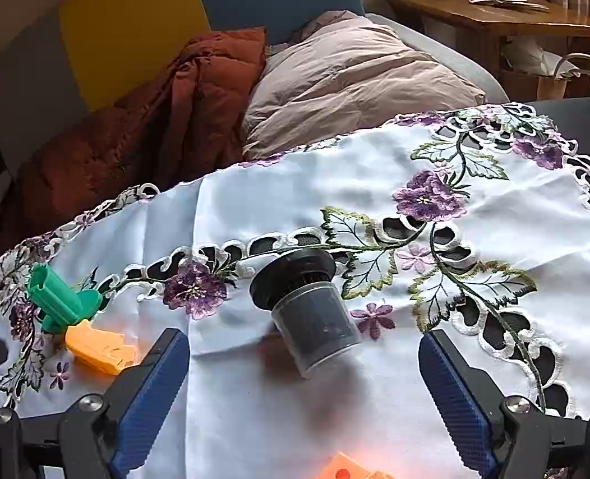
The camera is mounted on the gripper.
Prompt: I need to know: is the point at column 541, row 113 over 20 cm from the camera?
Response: yes

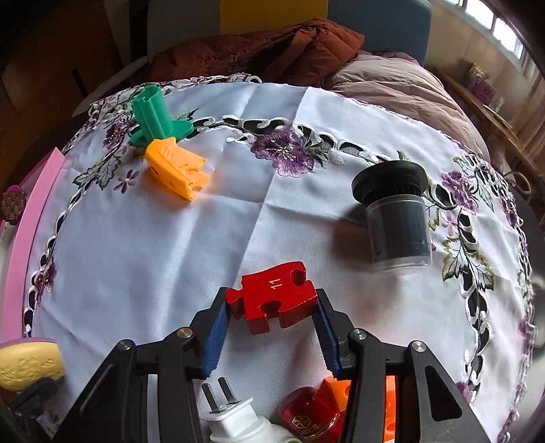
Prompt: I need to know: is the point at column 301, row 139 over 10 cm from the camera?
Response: yes

